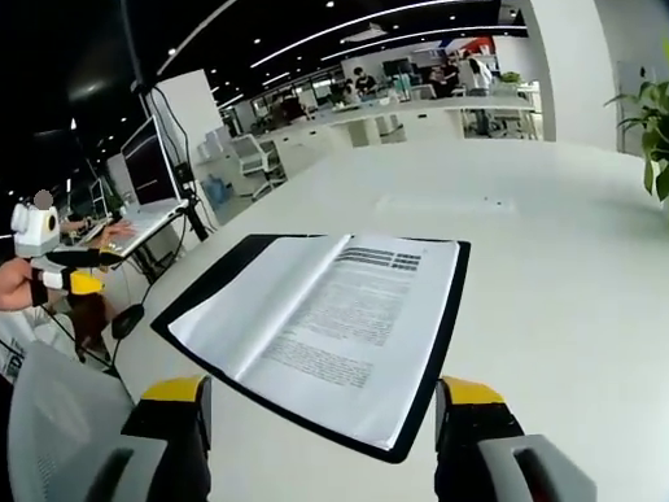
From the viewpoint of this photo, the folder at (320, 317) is 0.32 meters away.
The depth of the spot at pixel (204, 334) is 0.36 meters.
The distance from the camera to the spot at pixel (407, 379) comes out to 0.22 meters.
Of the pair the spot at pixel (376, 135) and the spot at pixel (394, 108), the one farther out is the spot at pixel (376, 135).
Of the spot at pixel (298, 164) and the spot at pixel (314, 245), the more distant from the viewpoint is the spot at pixel (298, 164).
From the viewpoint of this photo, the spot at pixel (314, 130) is 2.67 meters away.
